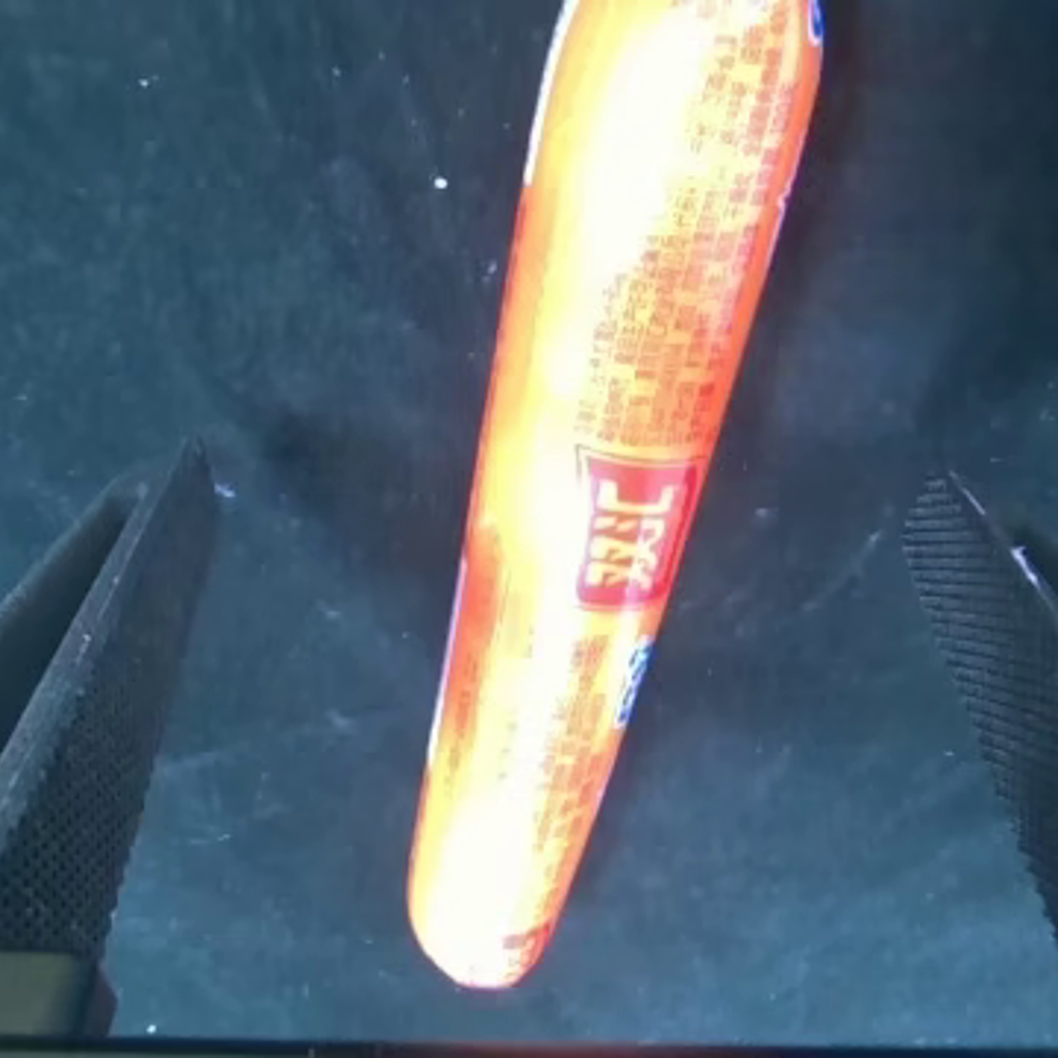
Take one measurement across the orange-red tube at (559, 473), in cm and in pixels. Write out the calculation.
Actual size ≈ 2.7 cm
Edges: (479, 455), (694, 505)
Apparent size = sqrt((694 - 479)^2 + (505 - 455)^2) = 221 px
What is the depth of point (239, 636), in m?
0.156
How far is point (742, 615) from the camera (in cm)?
15.4
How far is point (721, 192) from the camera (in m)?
0.095
